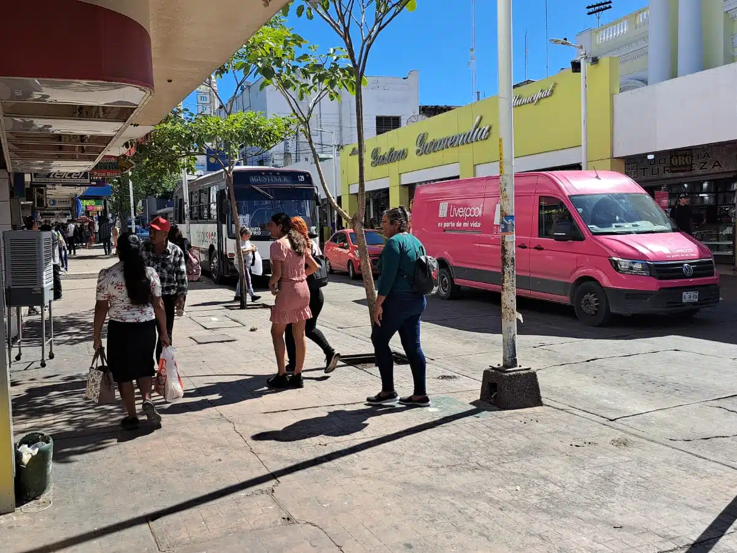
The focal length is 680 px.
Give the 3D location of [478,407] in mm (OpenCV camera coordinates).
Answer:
(986, 1176, 6193)

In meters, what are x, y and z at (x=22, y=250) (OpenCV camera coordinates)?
(-3.54, -0.27, 6.87)

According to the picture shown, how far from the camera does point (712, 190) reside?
61.7 feet

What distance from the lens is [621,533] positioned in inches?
148

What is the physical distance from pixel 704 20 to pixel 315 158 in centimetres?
2106

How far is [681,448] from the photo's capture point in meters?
5.18

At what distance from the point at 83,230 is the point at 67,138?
148 feet

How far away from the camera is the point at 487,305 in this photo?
13312 mm

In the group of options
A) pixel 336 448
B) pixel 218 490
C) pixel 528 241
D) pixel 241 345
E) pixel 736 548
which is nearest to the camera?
pixel 736 548

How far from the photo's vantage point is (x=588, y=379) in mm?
7297

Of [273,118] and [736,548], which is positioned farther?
[273,118]

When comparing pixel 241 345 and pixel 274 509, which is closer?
pixel 274 509

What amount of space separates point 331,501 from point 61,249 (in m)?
18.6

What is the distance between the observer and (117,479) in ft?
14.8

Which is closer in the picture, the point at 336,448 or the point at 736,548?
the point at 736,548

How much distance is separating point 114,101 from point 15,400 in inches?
121

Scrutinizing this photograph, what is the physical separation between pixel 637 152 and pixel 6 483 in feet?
56.0

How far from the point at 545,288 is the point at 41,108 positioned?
8099 millimetres

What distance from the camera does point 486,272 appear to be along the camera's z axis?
1289 cm

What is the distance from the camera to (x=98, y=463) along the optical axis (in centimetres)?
483

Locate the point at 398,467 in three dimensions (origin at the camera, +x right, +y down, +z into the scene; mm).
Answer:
(206, 1316, 4726)

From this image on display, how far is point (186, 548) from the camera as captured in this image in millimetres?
3567

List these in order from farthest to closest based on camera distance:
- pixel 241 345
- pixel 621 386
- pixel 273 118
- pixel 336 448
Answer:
pixel 273 118, pixel 241 345, pixel 621 386, pixel 336 448
